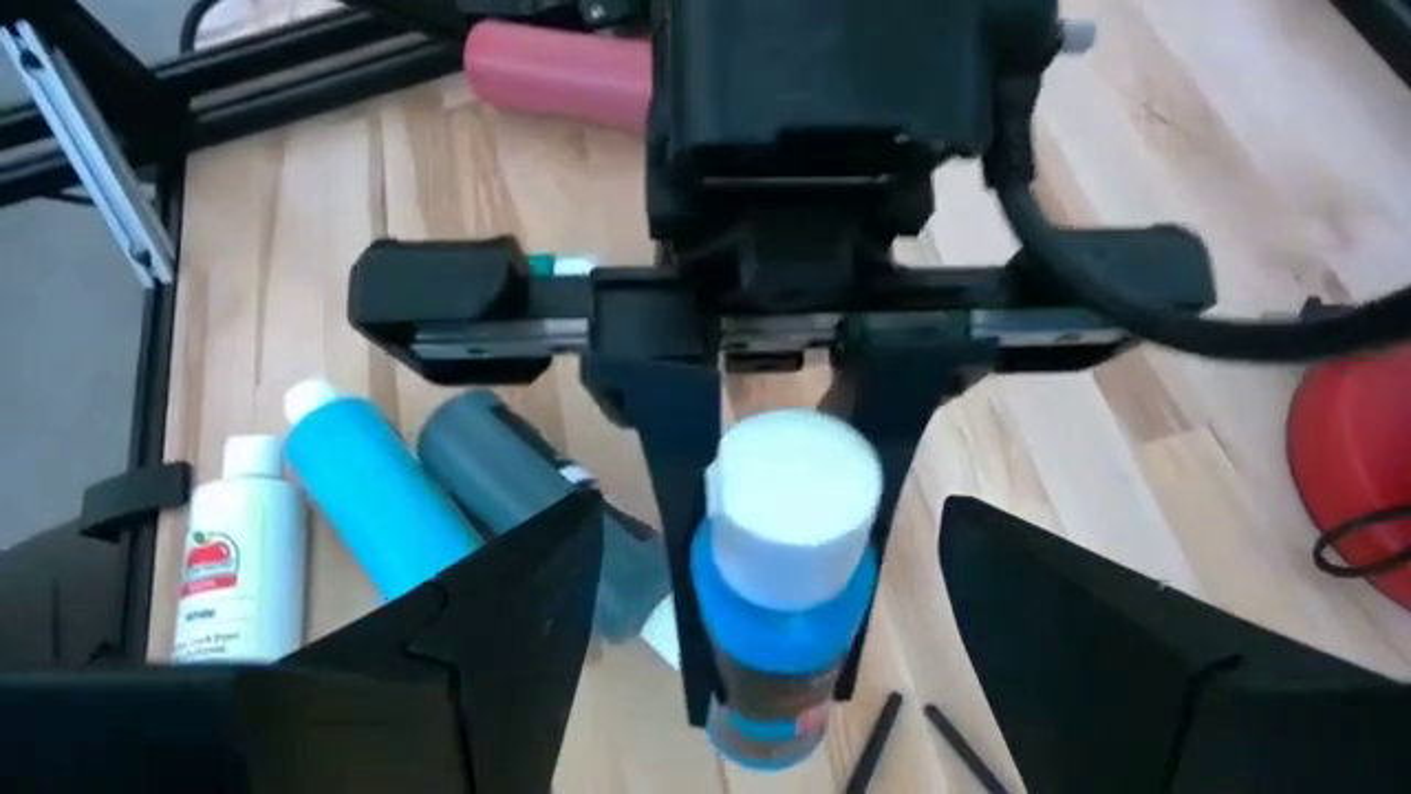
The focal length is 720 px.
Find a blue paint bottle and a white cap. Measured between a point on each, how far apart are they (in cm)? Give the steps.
Blue paint bottle: at (781, 550), depth ≈ 10.4 cm
White cap: at (796, 470), depth ≈ 11.1 cm
Offset across the image ≈ 1.1 cm
Depth offset = 11.1 - 10.4 = 0.7 cm
Total distance = sqrt(offset across the image^2 + depth offset^2) = sqrt(1.1^2 + 0.7^2) = 1.3 cm
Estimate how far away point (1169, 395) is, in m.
0.343
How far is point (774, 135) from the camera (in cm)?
10.5
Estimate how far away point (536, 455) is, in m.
0.327
